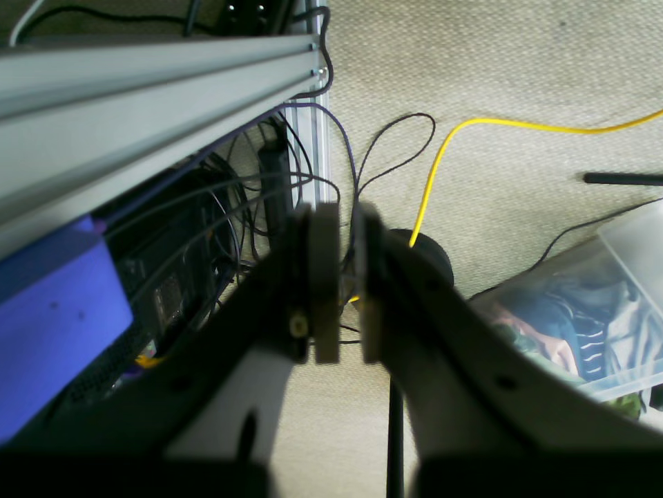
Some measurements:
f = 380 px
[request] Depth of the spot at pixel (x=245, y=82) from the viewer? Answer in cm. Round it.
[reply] 30
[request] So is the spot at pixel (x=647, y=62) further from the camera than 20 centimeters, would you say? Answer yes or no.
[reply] yes
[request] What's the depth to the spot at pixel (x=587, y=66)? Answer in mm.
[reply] 511
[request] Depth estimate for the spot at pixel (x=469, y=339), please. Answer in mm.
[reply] 66
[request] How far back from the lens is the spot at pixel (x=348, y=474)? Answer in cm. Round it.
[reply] 113
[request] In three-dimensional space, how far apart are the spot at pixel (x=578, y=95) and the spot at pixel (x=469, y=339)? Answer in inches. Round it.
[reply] 24
